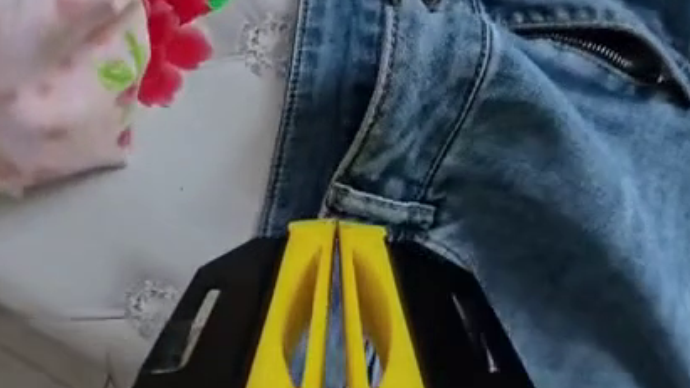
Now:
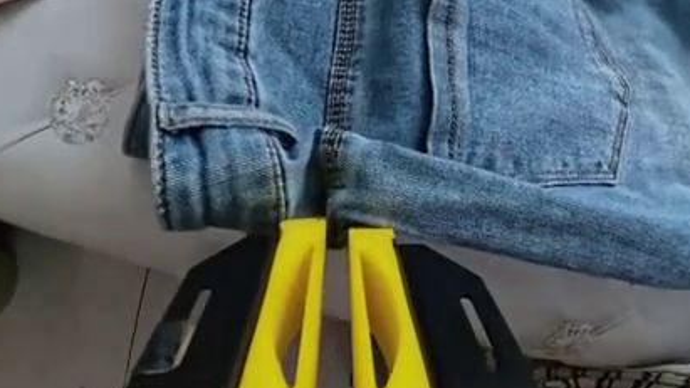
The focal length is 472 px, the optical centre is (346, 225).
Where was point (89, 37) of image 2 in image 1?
[170, 235]
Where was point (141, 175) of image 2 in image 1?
hidden
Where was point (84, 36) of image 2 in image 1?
[165, 231]
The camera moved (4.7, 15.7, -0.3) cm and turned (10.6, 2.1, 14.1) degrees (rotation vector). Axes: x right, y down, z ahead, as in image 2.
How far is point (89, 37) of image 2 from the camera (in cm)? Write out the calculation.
Same point in image 1: (170, 235)
Lens distortion: too large to triangulate
Depth ≈ 20.5 cm
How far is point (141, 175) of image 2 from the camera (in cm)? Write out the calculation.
Same point in image 1: hidden, so can't triangulate
Depth ≈ 20.7 cm
